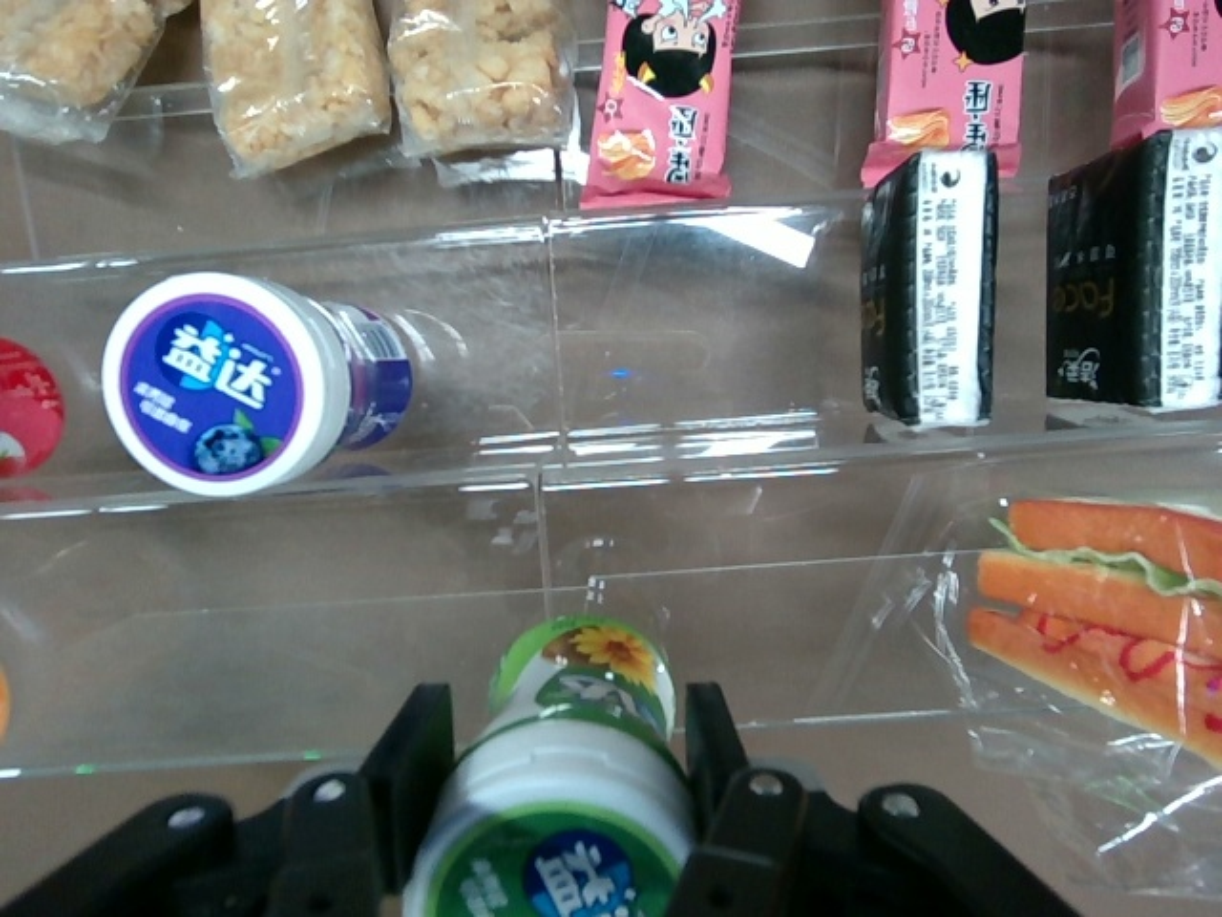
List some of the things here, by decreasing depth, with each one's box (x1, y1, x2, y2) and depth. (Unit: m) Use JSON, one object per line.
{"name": "clear bagged puffed snack", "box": [200, 0, 391, 178], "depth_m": 0.288}
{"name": "clear bagged puffed snack", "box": [388, 0, 575, 157], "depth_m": 0.277}
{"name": "pink snack package", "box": [580, 0, 741, 208], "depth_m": 0.269}
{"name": "pink snack package", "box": [861, 0, 1025, 187], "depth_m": 0.264}
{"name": "black snack package", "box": [1046, 130, 1222, 411], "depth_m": 0.200}
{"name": "black snack package", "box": [861, 151, 999, 426], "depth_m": 0.196}
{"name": "plastic-wrapped sandwich", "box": [968, 501, 1222, 768], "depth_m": 0.162}

